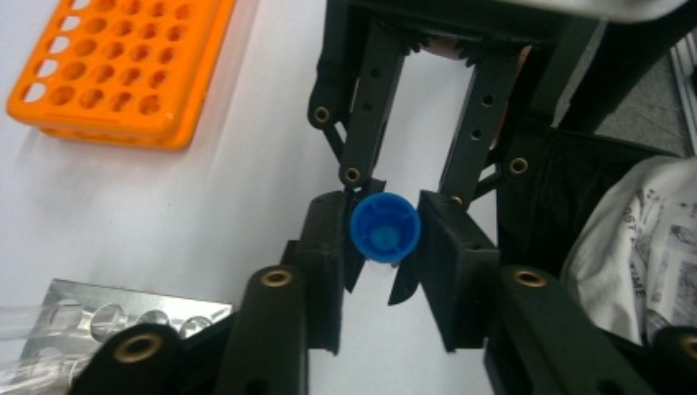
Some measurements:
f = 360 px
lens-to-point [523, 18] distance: 0.092 m
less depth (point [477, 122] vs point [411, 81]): point [477, 122]
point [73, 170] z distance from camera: 0.291 m
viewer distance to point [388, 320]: 0.251 m
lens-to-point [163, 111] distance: 0.255 m
